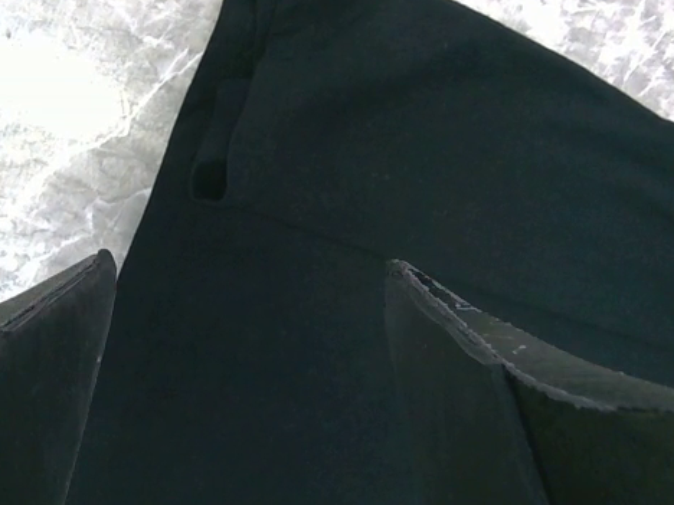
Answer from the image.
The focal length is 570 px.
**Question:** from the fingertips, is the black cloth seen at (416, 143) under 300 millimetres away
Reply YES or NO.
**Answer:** YES.

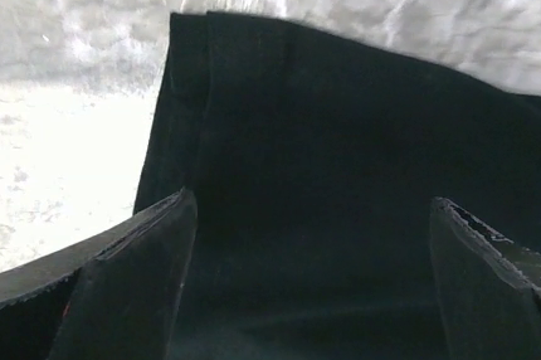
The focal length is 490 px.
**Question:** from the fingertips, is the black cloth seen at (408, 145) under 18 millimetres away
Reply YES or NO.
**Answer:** NO.

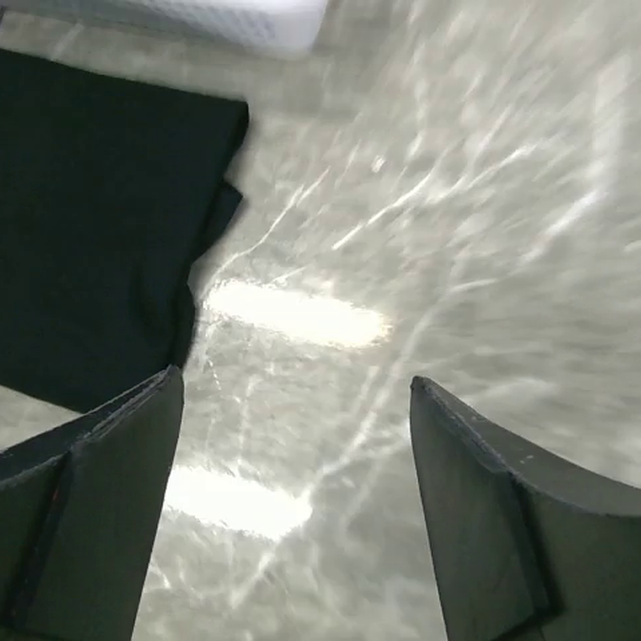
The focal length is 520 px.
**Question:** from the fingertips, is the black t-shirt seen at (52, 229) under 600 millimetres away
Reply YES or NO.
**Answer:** YES.

